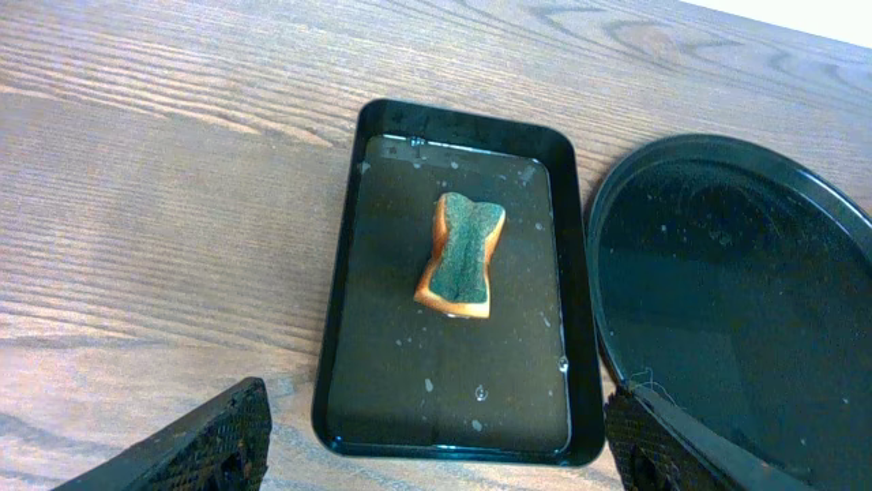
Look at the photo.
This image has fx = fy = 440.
Could you work out how far sideways the hand has to go to line up with the rectangular tray located at (395,340)?
left by 3.1cm
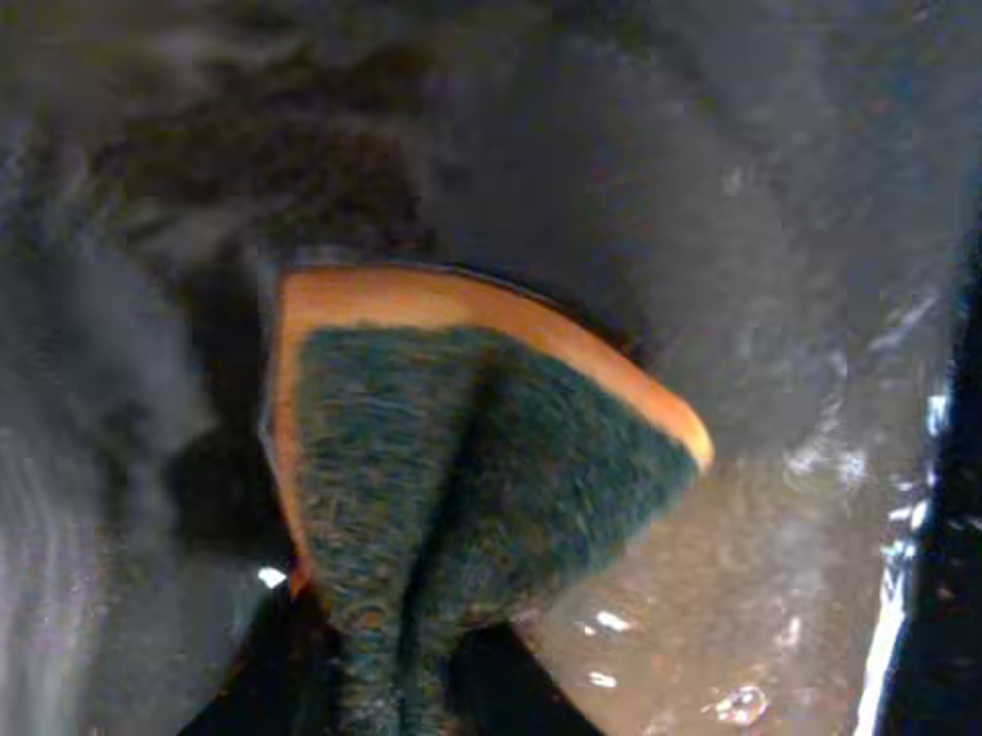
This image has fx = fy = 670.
Could you work out how far sideways the hand has to go to line up with the sponge located at (471,471)?
right by 1.2cm
